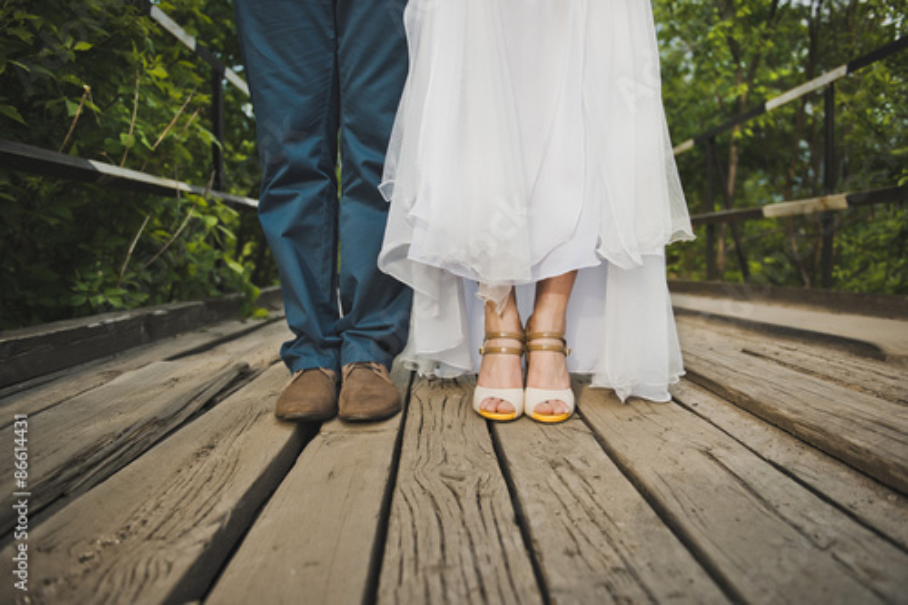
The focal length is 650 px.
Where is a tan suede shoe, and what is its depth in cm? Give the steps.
Location: (309, 396)
Edge pixels: (276, 415), (336, 380)
Span in the image = sqrt((336 - 276)**2 + (415 - 380)**2) = 69 px
Physical span ~ 12.0 cm
Depth = focal length * physical span / span in the image = 650 * 12.0 / 69 = 113.0 cm
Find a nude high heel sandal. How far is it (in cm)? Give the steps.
Location: (547, 393)
Edge pixels: (545, 333), (549, 422)
Span in the image = sqrt((549 - 545)**2 + (422 - 333)**2) = 89 px
Physical span ~ 15.8 cm
Depth = focal length * physical span / span in the image = 650 * 15.8 / 89 = 115.4 cm
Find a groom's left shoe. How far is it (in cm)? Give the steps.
Location: (367, 393)
Edge pixels: (347, 364), (385, 416)
Span in the image = sqrt((385 - 347)**2 + (416 - 364)**2) = 64 px
Physical span ~ 11.4 cm
Depth = focal length * physical span / span in the image = 650 * 11.4 / 64 = 115.8 cm
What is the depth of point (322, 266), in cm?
132.5
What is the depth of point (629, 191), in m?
1.184
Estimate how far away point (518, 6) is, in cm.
122.5
